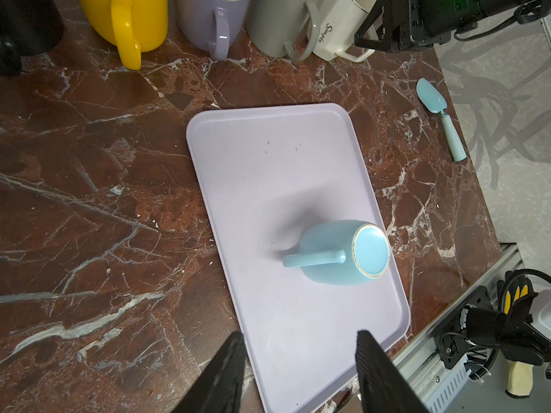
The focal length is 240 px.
Vertical direction in the photo, the lilac tray located at [282, 174] to the light blue mug: down.
Decreasing the gripper's distance from the light blue mug requires a lateral move to the right.
The sideways direction that takes the gripper away from the lilac tray located at [282, 174] is right.
